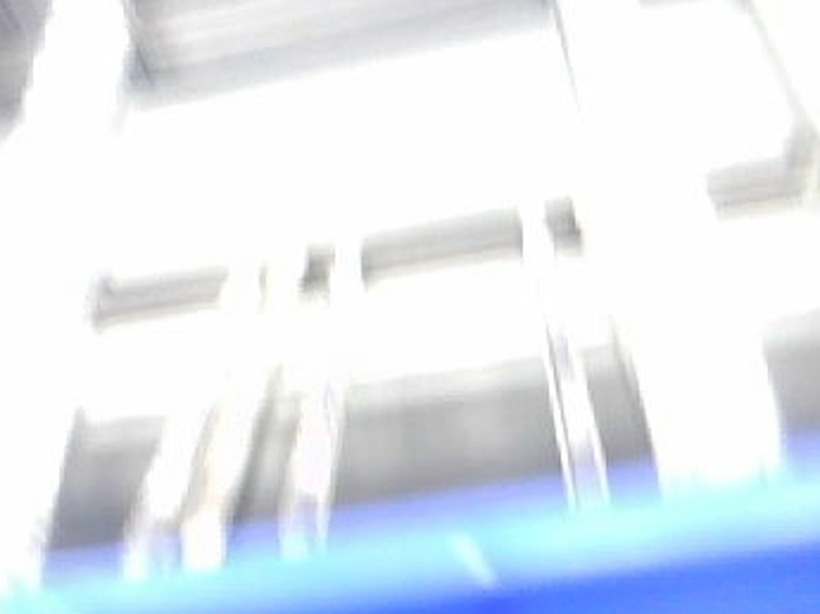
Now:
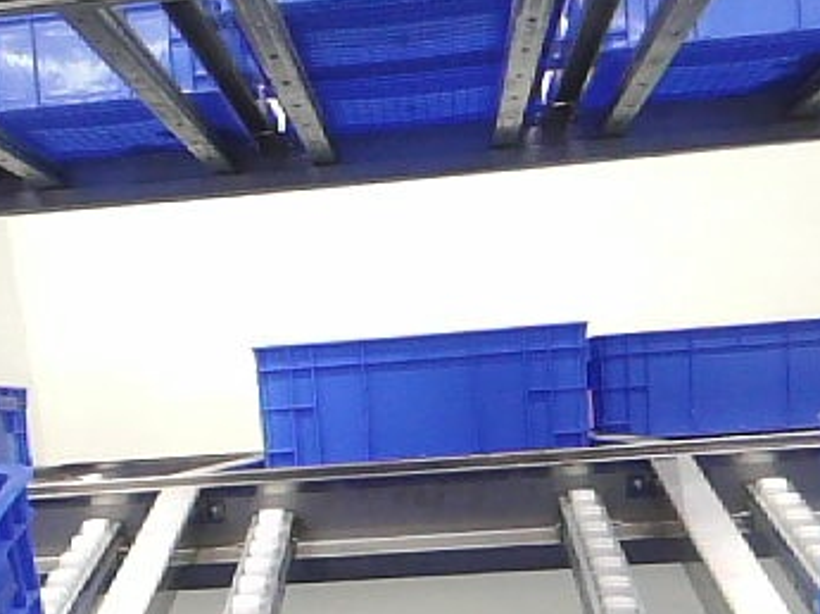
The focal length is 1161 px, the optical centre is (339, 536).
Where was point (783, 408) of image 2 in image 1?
out of view
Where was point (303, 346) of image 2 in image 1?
out of view
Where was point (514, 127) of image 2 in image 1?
out of view
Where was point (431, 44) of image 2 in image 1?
out of view
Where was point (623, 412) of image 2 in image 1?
out of view
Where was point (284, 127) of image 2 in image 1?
out of view
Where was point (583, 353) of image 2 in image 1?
out of view
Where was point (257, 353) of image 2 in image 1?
out of view
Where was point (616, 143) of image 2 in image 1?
out of view
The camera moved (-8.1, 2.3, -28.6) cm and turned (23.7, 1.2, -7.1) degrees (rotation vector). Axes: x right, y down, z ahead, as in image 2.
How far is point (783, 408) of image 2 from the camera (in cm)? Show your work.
Same point in image 1: out of view, so can't triangulate
Estimated depth ≈ 162.6 cm
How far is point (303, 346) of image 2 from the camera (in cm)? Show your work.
Same point in image 1: out of view, so can't triangulate
Estimated depth ≈ 139.9 cm
